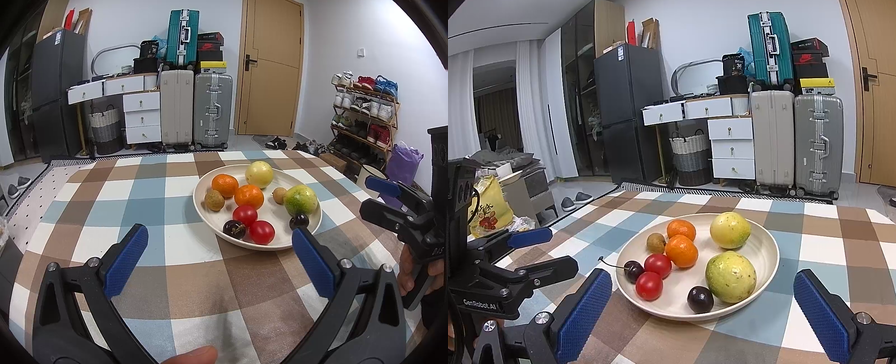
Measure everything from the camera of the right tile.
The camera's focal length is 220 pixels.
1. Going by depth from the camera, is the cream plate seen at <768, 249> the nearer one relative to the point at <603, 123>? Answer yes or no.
Yes
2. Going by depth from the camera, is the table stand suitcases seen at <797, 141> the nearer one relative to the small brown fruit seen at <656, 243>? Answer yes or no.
No
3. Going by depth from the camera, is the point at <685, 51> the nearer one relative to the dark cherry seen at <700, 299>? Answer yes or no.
No
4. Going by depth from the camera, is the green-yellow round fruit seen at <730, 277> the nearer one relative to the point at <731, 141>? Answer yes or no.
Yes
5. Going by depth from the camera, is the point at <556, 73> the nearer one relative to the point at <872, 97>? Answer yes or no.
No
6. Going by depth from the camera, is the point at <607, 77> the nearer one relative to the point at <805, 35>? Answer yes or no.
No
